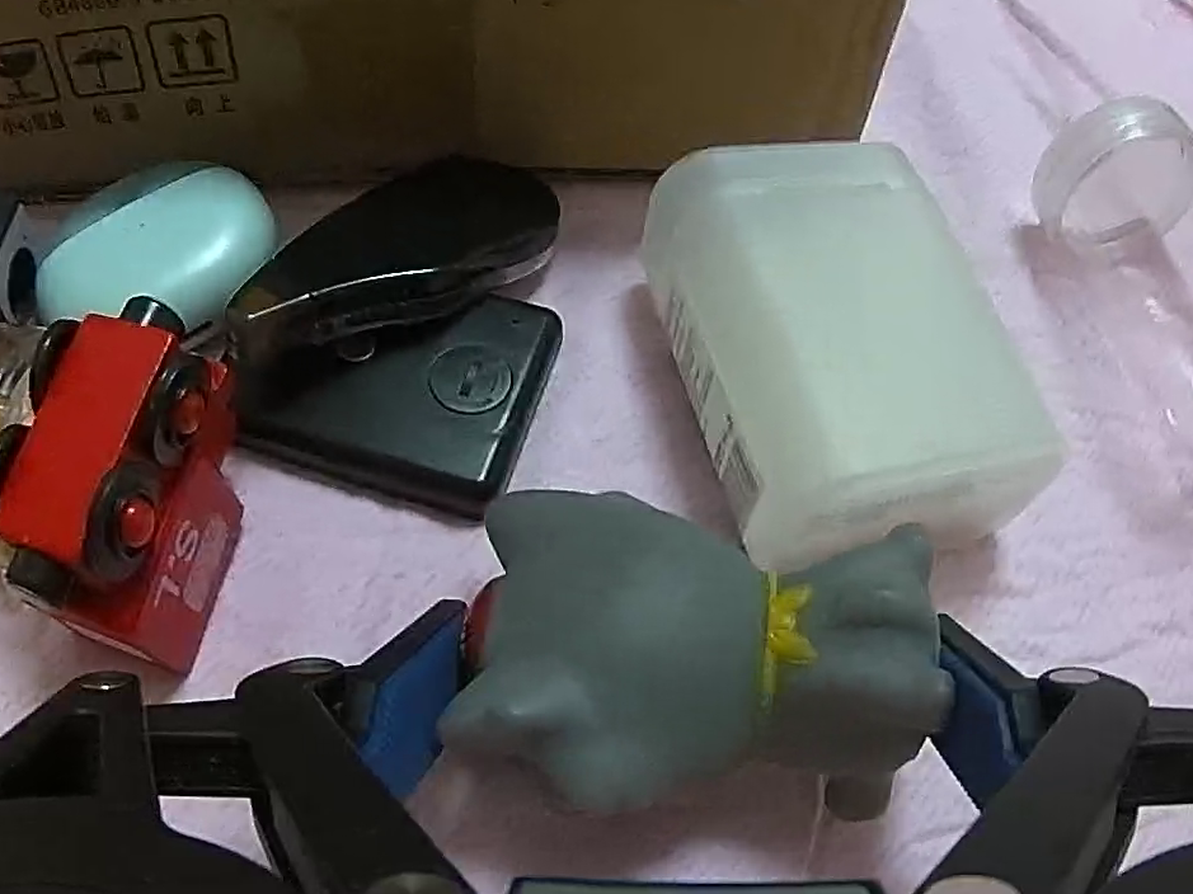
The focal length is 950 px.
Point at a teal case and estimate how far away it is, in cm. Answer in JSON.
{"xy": [158, 248], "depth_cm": 17.8}
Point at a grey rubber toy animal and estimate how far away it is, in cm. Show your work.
Location: (704, 680)
Opposite edges: (481, 640), (952, 692)
Size in the image = sqrt((952 - 481)^2 + (692 - 640)^2) = 474 px
True size: about 6.3 cm
Distance = focal length * true size / size in the image = 950 * 6.3 / 474 = 12.6 cm
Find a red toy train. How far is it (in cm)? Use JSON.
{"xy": [120, 451], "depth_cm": 12.5}
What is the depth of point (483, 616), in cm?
12.7
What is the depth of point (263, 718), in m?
0.08
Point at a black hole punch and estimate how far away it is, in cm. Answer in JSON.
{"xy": [422, 227], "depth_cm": 19.6}
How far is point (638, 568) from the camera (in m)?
0.12
